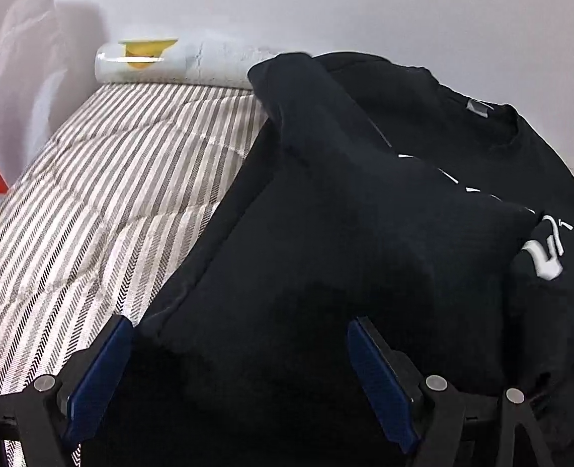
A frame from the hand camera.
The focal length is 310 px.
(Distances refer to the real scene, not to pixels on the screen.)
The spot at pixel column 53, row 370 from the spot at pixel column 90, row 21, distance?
Close to 35.9 cm.
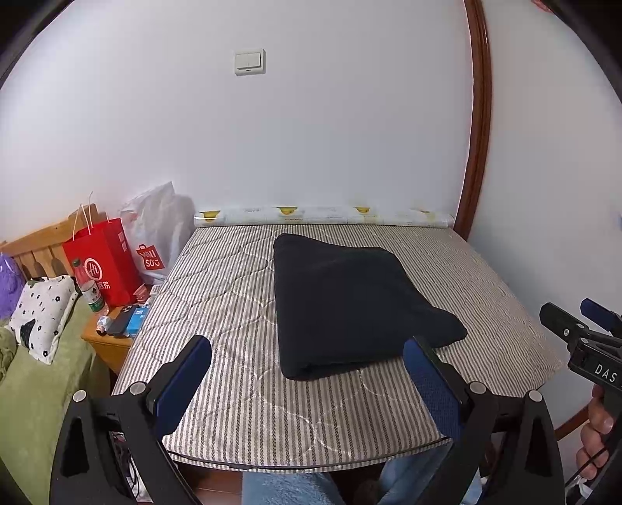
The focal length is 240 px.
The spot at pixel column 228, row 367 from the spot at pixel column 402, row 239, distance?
Close to 55.5 cm.
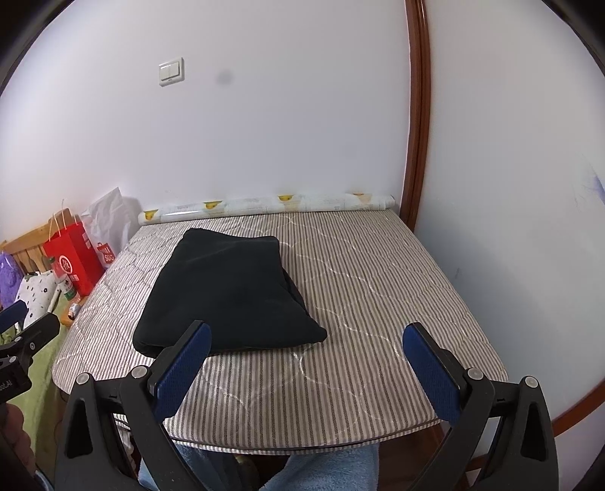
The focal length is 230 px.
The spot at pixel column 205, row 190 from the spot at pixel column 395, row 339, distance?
Close to 69.8 cm.
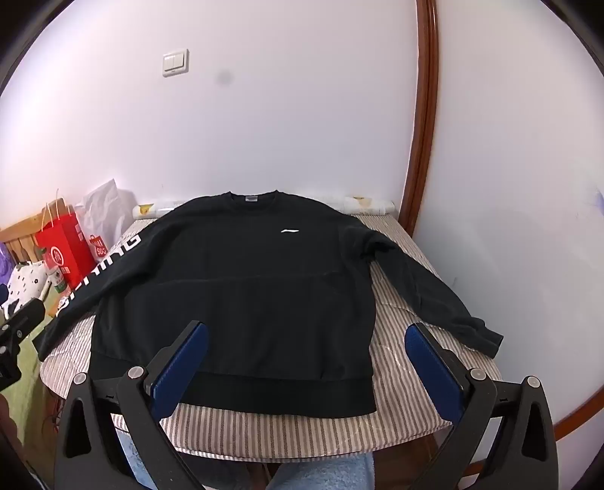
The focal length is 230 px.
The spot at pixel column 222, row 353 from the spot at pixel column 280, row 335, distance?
Close to 9.1 cm.
